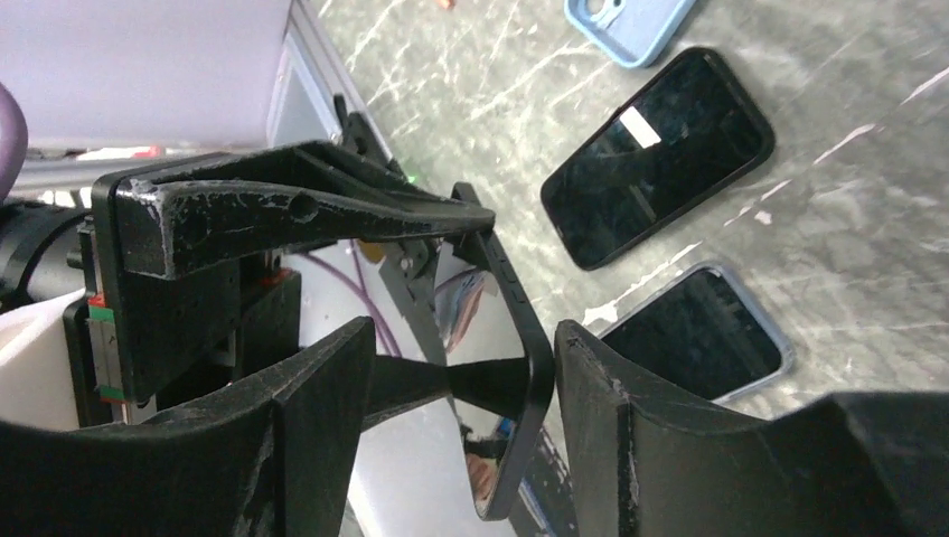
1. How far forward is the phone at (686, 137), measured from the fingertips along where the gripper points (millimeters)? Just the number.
152
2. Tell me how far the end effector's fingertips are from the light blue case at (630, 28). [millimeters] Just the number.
239
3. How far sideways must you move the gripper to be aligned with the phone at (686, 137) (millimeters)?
right: 121
